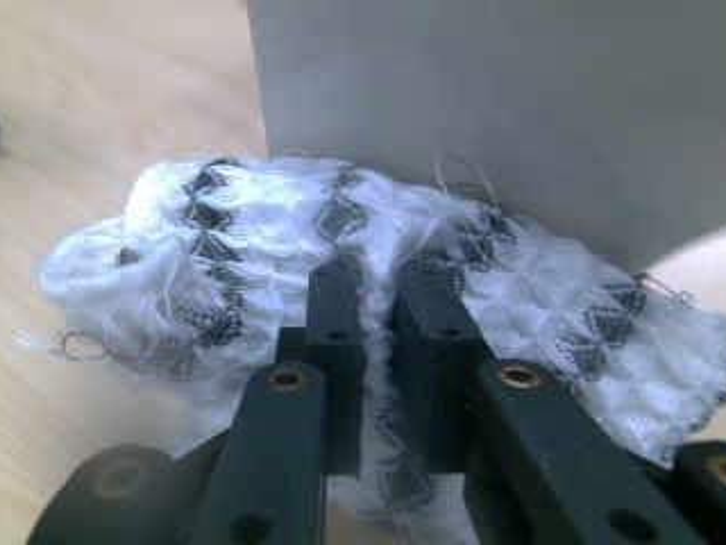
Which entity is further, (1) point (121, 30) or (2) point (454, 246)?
(1) point (121, 30)

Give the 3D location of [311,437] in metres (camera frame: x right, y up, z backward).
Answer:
(-0.006, -0.020, -0.060)

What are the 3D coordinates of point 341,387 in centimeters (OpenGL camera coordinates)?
(-0.4, -1.8, -7.8)

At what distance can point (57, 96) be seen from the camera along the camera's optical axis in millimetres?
322

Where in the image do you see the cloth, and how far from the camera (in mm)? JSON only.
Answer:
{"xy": [223, 244], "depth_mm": 117}

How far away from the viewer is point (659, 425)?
10.8cm

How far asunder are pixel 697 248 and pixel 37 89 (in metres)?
0.418

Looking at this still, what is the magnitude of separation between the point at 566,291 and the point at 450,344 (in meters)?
0.062

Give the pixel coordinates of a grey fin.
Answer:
[529,103]

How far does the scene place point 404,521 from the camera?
9.9cm

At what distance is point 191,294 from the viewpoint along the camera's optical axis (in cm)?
10.9

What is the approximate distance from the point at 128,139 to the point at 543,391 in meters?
0.301

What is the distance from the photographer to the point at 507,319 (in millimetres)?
122

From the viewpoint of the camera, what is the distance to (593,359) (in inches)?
4.62

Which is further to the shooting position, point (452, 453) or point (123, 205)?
point (123, 205)

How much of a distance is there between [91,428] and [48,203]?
0.464ft

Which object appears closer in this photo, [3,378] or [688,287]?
[3,378]

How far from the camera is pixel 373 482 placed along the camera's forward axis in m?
0.099

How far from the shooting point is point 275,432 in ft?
0.199
